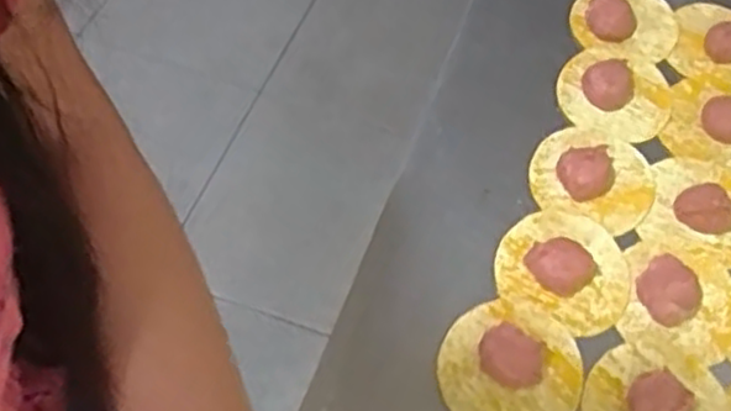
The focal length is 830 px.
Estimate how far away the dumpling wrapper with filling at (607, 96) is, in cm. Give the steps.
Endpoints: (556, 96), (671, 96)
Actual size ≈ 8.5 cm
Apparent size = 671 - 556 = 115 px
Distance from the camera = focal length * actual size / apparent size = 830 * 8.5 / 115 = 61.3 cm
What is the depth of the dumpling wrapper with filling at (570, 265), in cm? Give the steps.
Endpoints: (493, 276), (630, 276)
Actual size ≈ 8.6 cm
Apparent size = 630 - 493 = 137 px
Distance from the camera = focal length * actual size / apparent size = 830 * 8.6 / 137 = 52.1 cm
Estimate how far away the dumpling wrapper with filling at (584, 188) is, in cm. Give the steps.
Endpoints: (532, 156), (653, 202)
Actual size ≈ 8.8 cm
Apparent size = sqrt((653 - 532)^2 + (202 - 156)^2) = 129 px
Distance from the camera = focal length * actual size / apparent size = 830 * 8.8 / 129 = 56.6 cm
